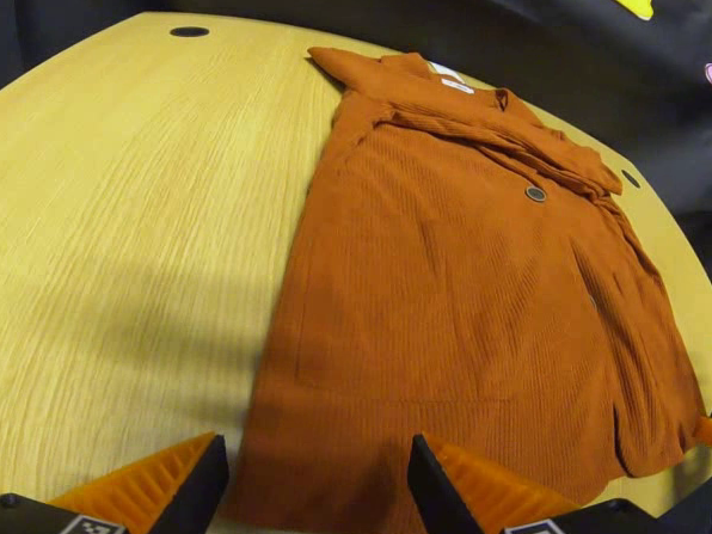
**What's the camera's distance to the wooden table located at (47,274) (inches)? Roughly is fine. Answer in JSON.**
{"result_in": 6}

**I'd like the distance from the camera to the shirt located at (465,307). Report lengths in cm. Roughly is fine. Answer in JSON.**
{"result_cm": 21}

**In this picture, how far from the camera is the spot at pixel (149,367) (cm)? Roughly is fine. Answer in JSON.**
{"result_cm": 14}

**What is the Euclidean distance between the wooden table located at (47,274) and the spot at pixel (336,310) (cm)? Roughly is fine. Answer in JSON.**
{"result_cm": 15}

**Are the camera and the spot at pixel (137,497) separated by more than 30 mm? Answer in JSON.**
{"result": true}

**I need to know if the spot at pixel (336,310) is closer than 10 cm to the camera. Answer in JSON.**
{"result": false}

